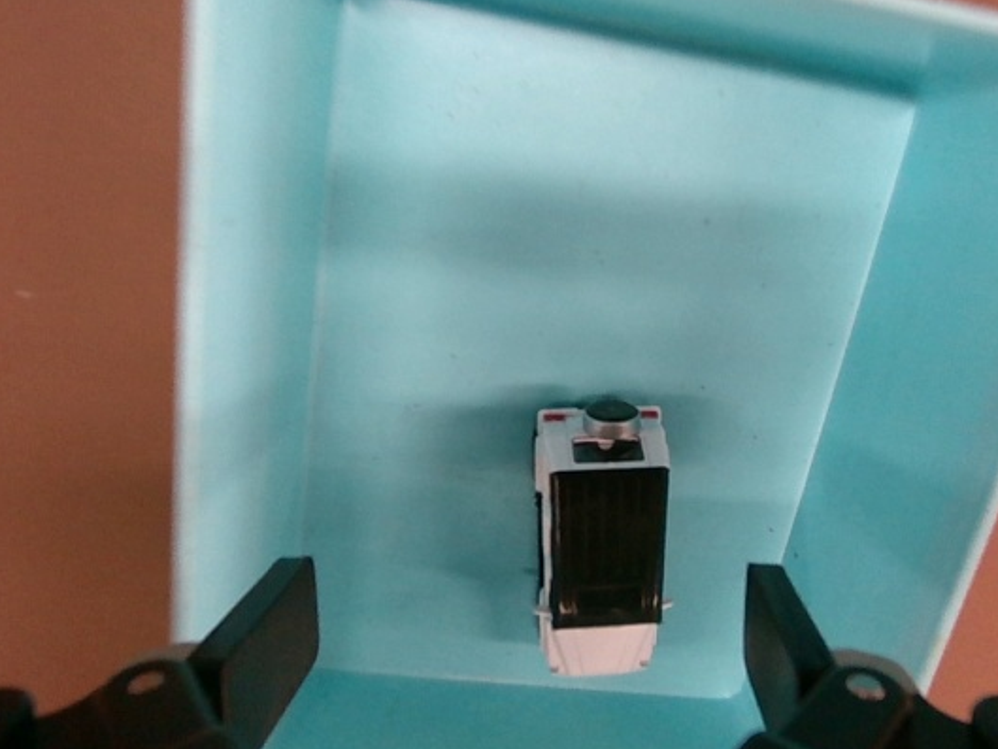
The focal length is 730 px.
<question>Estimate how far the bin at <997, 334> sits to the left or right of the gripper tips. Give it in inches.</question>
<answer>5.5 to the right</answer>
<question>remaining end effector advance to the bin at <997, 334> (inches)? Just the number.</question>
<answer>2.7</answer>
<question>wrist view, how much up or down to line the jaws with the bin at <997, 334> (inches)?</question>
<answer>1.8 up</answer>
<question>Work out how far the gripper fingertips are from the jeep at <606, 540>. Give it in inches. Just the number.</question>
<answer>4.3</answer>
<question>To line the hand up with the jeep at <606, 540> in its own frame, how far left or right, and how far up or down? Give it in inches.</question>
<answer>0.8 to the right, 1.4 down</answer>
